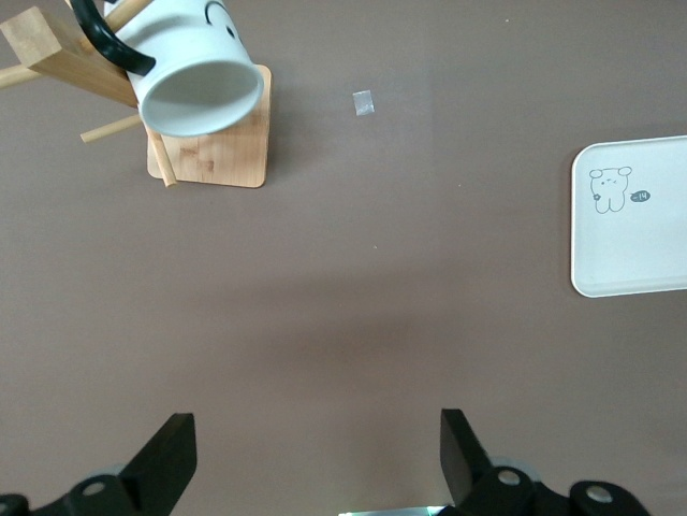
Quick one: fingertip distance to the cup?
(A) 6.7 cm (B) 12.8 cm (C) 24.2 cm (D) 45.7 cm
(C)
Needed: the hand-frame displacement taking the fingertips to the handle at (101, 37).
(A) 13.1 cm to the right, 18.5 cm up, 8.9 cm forward (B) 13.1 cm to the left, 18.5 cm up, 8.9 cm forward (C) 13.1 cm to the left, 18.5 cm down, 8.9 cm forward (D) 13.1 cm to the right, 18.5 cm down, 8.9 cm forward
(B)
